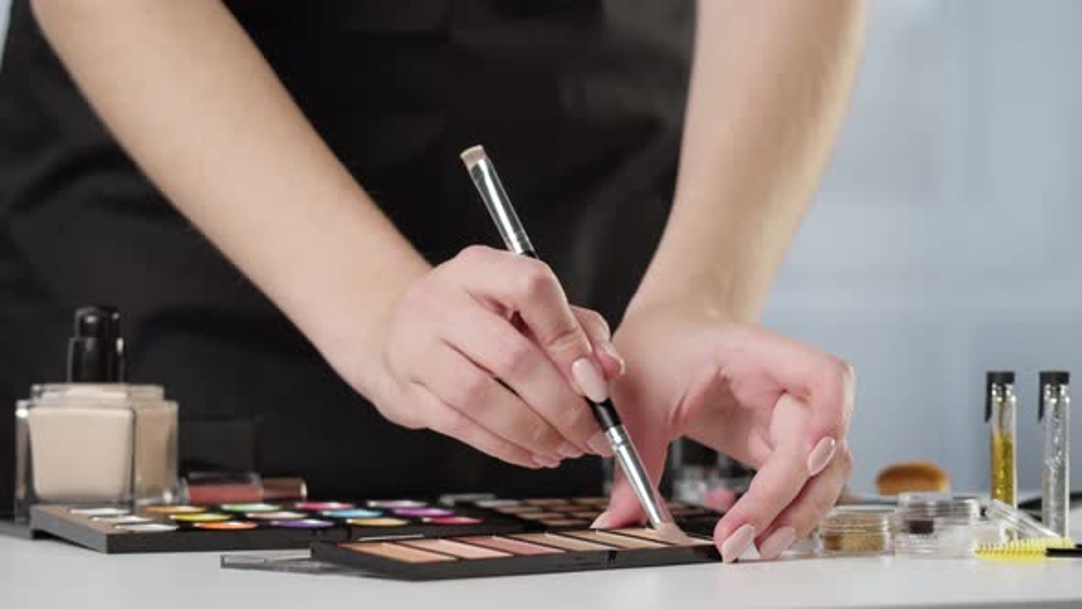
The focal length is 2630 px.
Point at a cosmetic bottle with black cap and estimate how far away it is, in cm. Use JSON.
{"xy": [96, 428], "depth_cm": 114.7}
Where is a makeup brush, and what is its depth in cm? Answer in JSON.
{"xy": [606, 408], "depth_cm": 104.5}
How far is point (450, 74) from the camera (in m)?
1.319
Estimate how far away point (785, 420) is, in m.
1.055
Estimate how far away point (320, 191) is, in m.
1.129
